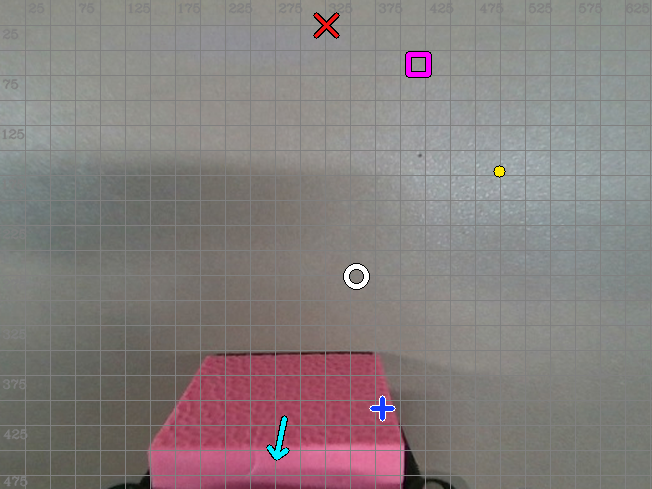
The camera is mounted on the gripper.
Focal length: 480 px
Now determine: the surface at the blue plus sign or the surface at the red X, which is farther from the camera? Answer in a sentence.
For the surface at the blue plus sign versus the surface at the red X, the deeper object is the surface at the red X.
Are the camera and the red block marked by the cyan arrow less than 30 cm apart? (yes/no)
Yes
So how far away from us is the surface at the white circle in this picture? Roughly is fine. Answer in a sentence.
The surface at the white circle appears at a camera distance of 16 cm.
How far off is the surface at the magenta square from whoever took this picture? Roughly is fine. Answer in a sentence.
The z-distance from the camera to the surface at the magenta square is 16 cm.
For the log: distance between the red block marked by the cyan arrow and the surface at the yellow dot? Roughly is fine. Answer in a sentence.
Taking depth into account, the red block marked by the cyan arrow and the surface at the yellow dot are 11 cm apart.
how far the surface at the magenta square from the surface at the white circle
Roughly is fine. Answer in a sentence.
The vector from the surface at the magenta square to the surface at the white circle has a length of 7 cm.
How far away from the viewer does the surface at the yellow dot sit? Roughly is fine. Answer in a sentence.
Looking through the camera, the surface at the yellow dot is about 16 cm away.
